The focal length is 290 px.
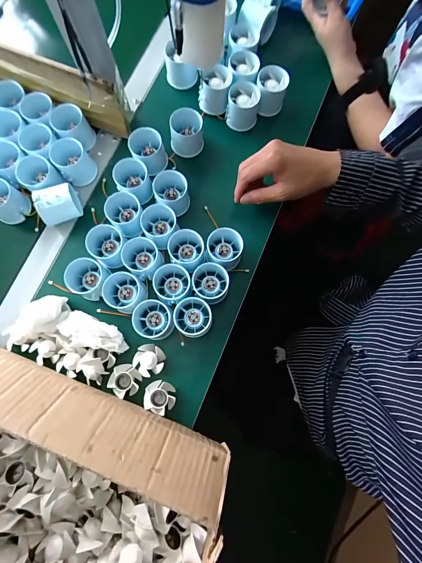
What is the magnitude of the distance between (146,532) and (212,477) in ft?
0.302

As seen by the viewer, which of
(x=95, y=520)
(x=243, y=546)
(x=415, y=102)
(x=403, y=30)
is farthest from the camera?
(x=243, y=546)

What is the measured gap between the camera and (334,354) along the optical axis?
528 mm

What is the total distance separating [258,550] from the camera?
102.6cm

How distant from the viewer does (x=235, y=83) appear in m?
0.478

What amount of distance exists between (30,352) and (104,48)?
448mm

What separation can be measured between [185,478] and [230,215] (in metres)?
0.395

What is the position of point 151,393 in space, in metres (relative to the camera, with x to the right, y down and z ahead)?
(-0.083, 0.156, 0.412)

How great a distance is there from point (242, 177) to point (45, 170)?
312 mm

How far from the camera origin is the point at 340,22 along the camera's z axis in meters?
0.487

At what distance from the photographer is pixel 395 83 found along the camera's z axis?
48.1 centimetres

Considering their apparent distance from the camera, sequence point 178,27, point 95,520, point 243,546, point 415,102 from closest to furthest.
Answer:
1. point 178,27
2. point 95,520
3. point 415,102
4. point 243,546

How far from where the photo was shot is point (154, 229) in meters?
0.453

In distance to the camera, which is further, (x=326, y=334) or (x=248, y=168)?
(x=326, y=334)

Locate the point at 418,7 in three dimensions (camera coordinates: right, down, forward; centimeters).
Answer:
(33.3, -44.1, 47.4)

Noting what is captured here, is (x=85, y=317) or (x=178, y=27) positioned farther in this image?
(x=85, y=317)

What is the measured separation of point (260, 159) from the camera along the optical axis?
40.5cm

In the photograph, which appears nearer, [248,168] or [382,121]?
[248,168]

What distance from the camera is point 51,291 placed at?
1.519 ft

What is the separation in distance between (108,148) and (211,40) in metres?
0.262

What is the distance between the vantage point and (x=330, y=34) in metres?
0.497

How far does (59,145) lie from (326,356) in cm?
57.9

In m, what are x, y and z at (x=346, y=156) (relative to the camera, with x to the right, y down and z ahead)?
(0.190, -0.175, 0.414)
